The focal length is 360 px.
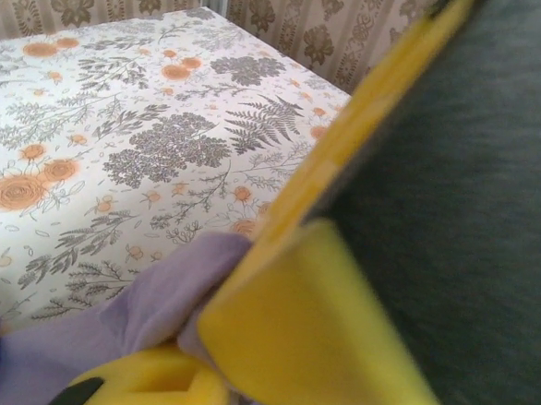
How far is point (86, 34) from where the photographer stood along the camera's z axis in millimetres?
549

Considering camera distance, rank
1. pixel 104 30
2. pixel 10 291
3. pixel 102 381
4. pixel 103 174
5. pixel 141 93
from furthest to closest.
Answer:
pixel 104 30
pixel 141 93
pixel 103 174
pixel 10 291
pixel 102 381

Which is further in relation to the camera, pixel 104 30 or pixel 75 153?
pixel 104 30

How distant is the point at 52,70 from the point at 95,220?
263 millimetres

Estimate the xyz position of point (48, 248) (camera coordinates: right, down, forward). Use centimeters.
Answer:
(-18.9, 3.9, 30.8)

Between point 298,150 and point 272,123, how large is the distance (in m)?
0.06

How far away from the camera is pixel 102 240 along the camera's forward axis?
12.78 inches

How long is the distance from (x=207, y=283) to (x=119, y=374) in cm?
2.3

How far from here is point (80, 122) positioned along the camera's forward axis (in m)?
0.42

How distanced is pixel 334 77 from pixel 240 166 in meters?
0.35

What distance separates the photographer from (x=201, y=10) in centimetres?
70.0

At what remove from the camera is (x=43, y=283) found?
0.943 ft

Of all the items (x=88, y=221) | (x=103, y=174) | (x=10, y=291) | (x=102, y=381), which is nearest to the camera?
(x=102, y=381)

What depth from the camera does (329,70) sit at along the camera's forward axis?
67.3 centimetres

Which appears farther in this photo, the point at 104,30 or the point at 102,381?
the point at 104,30

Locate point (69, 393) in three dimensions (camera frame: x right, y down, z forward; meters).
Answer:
(-0.034, 0.033, 0.061)

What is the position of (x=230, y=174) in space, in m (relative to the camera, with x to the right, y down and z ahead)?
(-0.046, -0.032, 0.415)

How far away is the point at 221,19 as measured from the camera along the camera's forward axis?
27.17 inches

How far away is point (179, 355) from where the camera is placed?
7.3 cm

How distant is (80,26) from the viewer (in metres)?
0.59

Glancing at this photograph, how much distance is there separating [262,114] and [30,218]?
0.31 metres

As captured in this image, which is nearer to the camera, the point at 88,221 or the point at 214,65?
the point at 88,221

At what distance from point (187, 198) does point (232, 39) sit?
0.40 m
